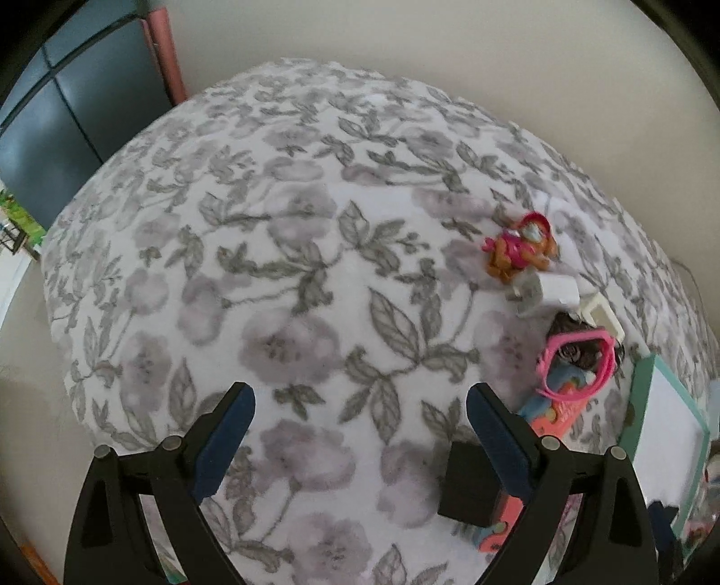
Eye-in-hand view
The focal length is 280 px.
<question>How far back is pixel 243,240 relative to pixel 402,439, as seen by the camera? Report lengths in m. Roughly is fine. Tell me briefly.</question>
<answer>About 0.06m further away.</answer>
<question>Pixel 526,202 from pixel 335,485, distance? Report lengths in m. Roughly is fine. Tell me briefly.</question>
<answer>Approximately 0.32m.</answer>
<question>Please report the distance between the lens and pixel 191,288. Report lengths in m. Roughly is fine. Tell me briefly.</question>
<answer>About 0.21m from the camera.</answer>
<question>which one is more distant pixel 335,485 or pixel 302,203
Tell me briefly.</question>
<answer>Pixel 302,203.</answer>
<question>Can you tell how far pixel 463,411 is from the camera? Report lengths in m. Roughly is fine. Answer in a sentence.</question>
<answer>I'd say 0.17m.</answer>
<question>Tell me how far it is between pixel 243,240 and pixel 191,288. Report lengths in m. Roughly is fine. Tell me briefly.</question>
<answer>0.06m</answer>
